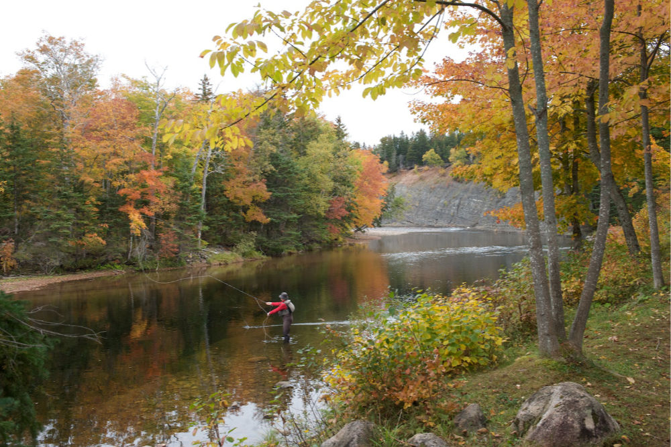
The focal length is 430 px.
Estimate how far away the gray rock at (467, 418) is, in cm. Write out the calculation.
Opposite edges: (453, 419), (486, 419)
True size ~ 30.0 cm
Apparent size = 486 - 453 = 33 px
Distance from the camera = focal length * true size / apparent size = 430 * 30.0 / 33 = 390.9 cm
